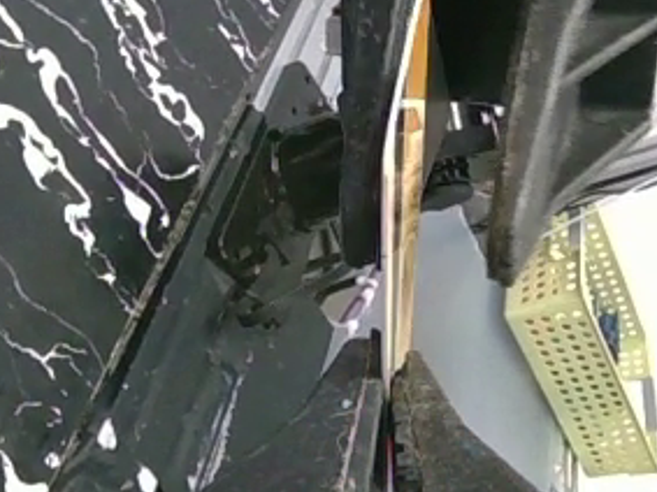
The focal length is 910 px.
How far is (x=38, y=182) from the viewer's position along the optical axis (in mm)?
399

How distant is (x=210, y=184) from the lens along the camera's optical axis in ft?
1.67

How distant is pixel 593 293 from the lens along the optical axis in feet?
3.40

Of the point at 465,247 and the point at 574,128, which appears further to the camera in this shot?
the point at 465,247

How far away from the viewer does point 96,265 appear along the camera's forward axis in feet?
1.36

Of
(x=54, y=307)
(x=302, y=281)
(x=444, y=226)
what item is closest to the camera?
(x=54, y=307)

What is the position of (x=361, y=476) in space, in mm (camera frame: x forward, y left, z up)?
(92, -3, -23)

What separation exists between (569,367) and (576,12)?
0.77m

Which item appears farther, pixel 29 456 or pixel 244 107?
pixel 244 107

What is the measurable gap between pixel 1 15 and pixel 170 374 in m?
0.18

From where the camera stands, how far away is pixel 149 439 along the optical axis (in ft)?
1.37

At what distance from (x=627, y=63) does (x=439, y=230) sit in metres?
0.61

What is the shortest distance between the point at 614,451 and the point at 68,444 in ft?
2.36

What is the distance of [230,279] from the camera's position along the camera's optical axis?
0.50 m

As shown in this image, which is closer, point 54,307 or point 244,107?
point 54,307

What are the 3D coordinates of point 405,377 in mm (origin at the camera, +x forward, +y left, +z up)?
(126, -11, -18)

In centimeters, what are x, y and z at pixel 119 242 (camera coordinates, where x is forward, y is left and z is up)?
(43.3, 9.7, 0.2)

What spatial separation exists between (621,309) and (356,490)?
40.27 inches

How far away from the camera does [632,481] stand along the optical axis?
3.525ft

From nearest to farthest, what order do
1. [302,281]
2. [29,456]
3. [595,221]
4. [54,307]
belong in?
[29,456], [54,307], [302,281], [595,221]

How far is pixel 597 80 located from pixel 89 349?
273mm

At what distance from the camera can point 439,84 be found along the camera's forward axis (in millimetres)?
196

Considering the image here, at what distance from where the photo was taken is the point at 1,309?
36.3cm
